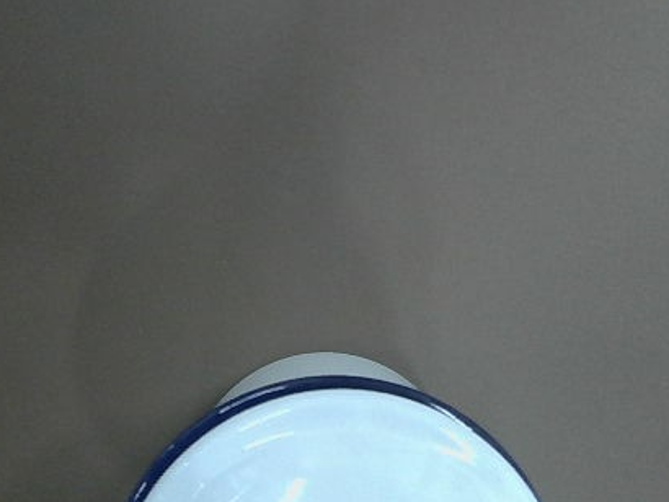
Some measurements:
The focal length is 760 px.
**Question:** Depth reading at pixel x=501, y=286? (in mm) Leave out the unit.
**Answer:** 284

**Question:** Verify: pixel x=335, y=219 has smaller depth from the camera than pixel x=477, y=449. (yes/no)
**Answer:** no

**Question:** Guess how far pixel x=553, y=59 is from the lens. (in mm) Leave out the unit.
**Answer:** 285

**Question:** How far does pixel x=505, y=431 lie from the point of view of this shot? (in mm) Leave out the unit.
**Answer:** 284

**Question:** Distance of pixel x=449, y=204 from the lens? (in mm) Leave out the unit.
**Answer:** 284

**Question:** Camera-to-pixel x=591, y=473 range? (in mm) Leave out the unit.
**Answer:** 285

